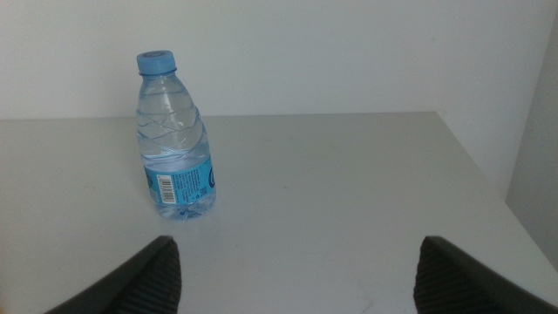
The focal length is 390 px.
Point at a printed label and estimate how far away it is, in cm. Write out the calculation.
Location: (179, 187)
Edges: (150, 188), (213, 178)
Apparent span = √((213 - 150)² + (188 - 178)²) = 64 px
Physical span ≈ 6.3 cm
Depth = focal length × physical span / apparent span = 390 × 6.3 / 64 = 38.4 cm
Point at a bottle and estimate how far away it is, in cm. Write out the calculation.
Location: (173, 142)
Edges: (154, 51), (189, 218)
Apparent span = √((189 - 154)² + (218 - 51)²) = 171 px
Physical span ≈ 16.7 cm
Depth = focal length × physical span / apparent span = 390 × 16.7 / 171 = 38.1 cm
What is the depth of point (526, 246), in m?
0.349
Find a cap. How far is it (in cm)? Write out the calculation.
Location: (155, 61)
Edges: (137, 65), (174, 59)
Apparent span = √((174 - 137)² + (65 - 59)²) = 37 px
Physical span ≈ 3.1 cm
Depth = focal length × physical span / apparent span = 390 × 3.1 / 37 = 32.7 cm
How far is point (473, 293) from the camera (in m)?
0.087
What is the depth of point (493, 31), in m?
0.558
